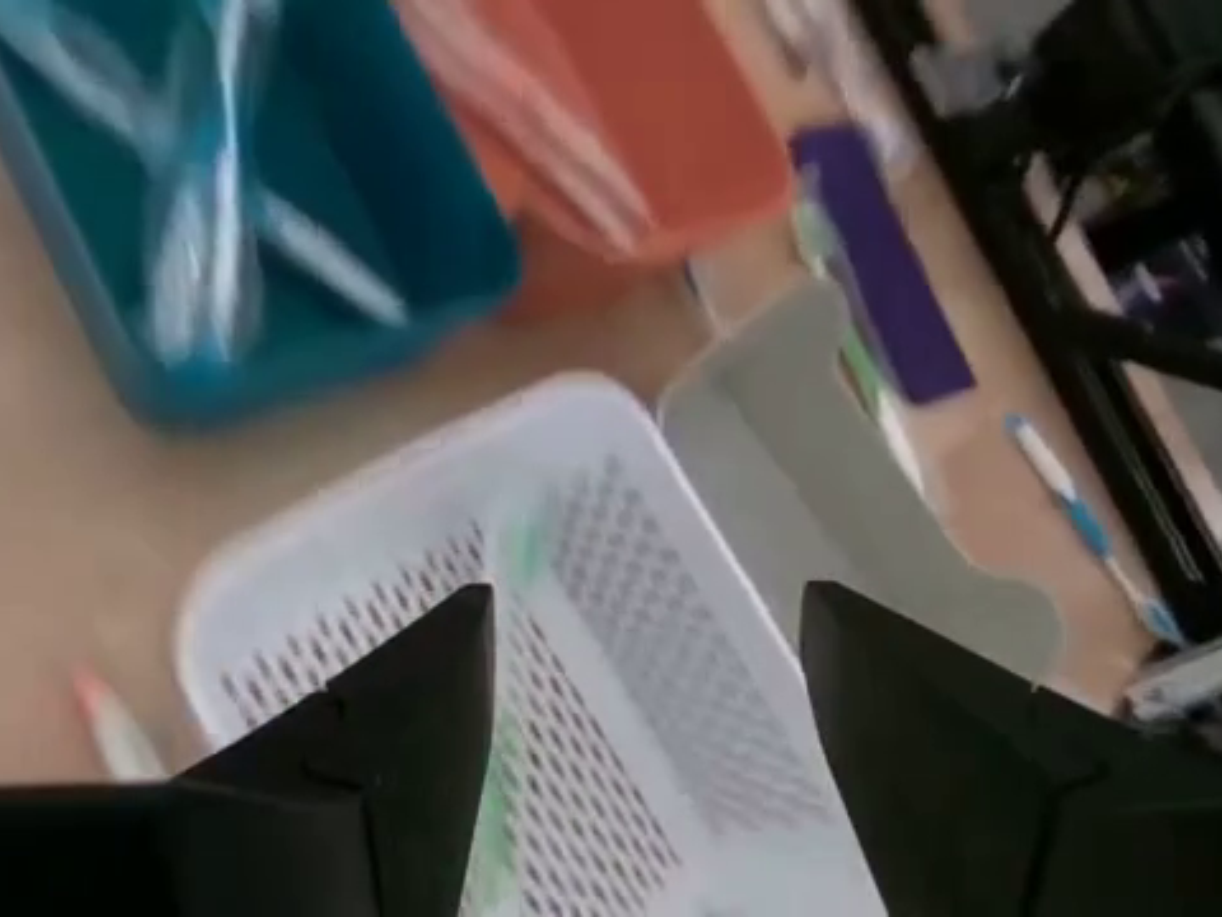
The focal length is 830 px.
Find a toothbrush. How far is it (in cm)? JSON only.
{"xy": [1039, 457], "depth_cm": 52.8}
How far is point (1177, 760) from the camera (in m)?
0.062
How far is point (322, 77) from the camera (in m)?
0.304
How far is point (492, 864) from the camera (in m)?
0.261
